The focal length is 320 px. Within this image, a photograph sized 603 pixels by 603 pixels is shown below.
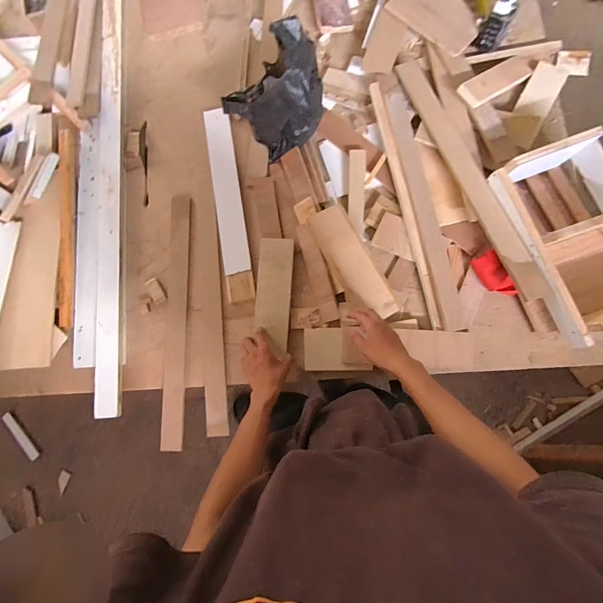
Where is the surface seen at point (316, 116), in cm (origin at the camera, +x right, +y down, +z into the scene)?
(3.1, -41.1, 71.4)

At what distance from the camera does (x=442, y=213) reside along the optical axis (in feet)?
2.458

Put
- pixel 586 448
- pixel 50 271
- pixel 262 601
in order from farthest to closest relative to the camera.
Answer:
1. pixel 586 448
2. pixel 50 271
3. pixel 262 601

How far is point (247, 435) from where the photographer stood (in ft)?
1.699

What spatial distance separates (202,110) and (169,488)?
62.56 inches

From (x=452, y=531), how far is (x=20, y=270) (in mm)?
982

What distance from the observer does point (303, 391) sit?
1.434 m

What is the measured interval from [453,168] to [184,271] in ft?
2.133

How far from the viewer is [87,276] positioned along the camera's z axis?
756 millimetres

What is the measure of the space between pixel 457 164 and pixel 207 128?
1.964ft

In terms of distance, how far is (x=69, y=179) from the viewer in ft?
2.580

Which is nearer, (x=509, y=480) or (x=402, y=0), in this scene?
(x=509, y=480)

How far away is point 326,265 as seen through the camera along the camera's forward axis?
72.9 cm

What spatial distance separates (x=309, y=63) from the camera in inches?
25.56

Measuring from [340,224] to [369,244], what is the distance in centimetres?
8.2

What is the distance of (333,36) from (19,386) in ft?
3.782

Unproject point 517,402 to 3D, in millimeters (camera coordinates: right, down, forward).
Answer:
(899, 420, 1414)

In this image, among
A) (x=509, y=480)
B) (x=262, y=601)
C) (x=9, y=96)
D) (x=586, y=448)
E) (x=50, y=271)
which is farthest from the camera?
(x=586, y=448)

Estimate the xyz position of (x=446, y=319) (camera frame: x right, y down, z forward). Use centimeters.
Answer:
(30.2, 3.6, 69.7)

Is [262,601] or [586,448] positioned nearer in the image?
[262,601]

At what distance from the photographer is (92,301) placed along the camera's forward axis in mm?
747

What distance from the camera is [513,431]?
1.398 meters

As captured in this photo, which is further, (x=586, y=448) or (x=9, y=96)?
(x=586, y=448)
